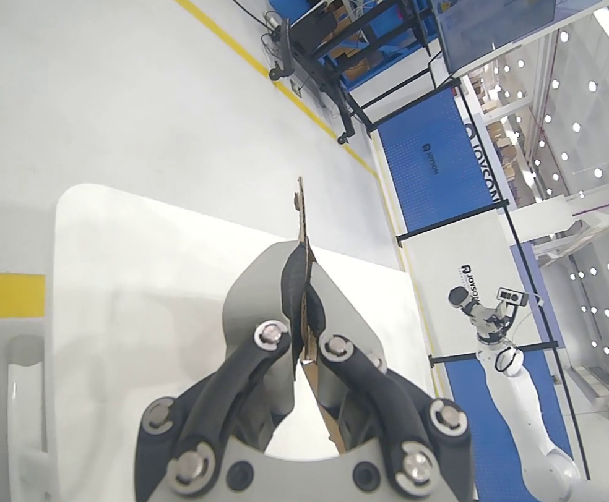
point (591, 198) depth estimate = 12.9 feet.
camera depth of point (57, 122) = 2.7 feet.
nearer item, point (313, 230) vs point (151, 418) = Point (151, 418).
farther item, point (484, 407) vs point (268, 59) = Point (484, 407).
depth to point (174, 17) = 4.5 feet.
